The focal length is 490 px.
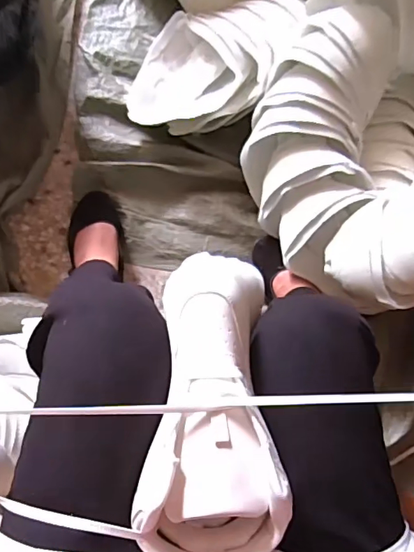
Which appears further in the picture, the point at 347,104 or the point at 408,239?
the point at 347,104

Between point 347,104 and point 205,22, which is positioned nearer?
point 347,104

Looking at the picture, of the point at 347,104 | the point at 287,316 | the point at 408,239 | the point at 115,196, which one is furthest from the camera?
the point at 115,196

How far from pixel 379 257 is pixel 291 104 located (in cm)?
28.2

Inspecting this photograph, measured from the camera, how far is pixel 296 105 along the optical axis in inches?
32.41

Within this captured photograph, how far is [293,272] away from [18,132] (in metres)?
0.549

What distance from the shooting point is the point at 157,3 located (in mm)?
1013

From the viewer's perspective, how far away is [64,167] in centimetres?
92.2

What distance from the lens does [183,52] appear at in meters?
0.950

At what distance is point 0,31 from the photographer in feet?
2.476

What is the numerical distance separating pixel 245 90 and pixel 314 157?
0.168 m

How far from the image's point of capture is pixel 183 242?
0.913 metres

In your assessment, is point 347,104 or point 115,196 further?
point 115,196

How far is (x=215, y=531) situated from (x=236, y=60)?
75.4 centimetres

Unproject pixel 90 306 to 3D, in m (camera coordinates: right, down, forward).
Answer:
(-0.092, 0.028, 0.380)

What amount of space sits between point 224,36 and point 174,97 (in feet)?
0.402

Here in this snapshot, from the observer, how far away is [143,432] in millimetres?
360

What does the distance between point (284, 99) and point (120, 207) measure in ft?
1.063

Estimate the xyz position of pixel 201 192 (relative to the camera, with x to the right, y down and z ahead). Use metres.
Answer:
(-0.012, -0.139, 0.924)

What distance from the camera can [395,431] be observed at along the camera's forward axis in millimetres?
819

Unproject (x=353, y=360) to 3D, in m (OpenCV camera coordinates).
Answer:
(0.118, 0.073, 0.394)

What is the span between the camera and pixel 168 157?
36.72 inches

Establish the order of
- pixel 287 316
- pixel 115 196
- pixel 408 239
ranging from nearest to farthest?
pixel 287 316 < pixel 408 239 < pixel 115 196
